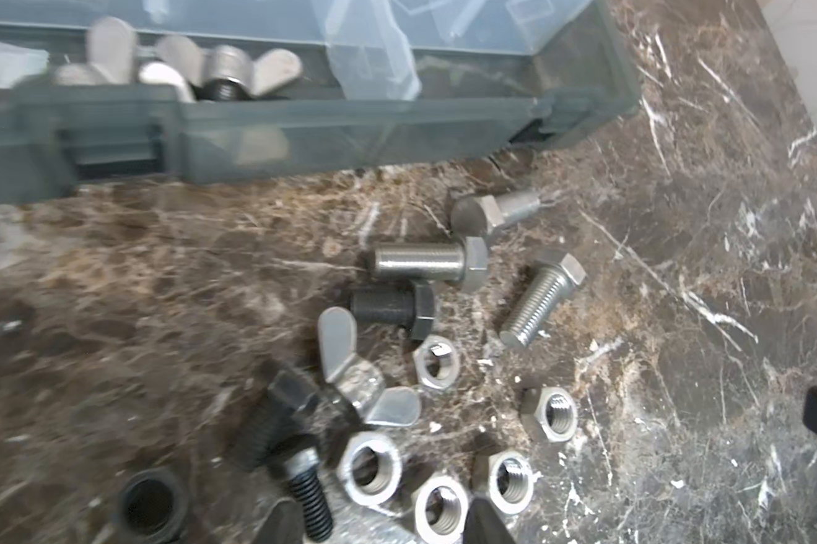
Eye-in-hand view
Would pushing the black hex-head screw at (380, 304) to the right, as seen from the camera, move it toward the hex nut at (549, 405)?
yes
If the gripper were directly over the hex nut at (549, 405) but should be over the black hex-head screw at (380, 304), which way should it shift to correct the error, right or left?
left
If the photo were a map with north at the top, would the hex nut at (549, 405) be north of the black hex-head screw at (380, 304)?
no
